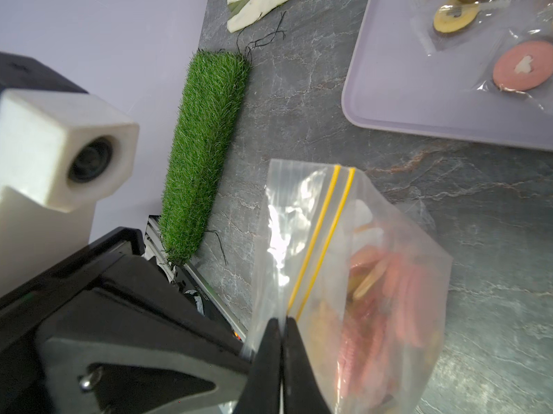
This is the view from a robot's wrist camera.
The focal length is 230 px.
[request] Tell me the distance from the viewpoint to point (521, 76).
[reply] 6.2 inches
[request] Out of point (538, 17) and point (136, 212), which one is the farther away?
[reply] point (136, 212)
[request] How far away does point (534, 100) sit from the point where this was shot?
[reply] 6.1 inches
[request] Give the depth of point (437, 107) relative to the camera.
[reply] 7.7 inches
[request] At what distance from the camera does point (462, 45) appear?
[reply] 7.2 inches
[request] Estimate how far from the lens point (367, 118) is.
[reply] 9.2 inches
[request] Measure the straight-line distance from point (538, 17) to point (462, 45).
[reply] 1.6 inches
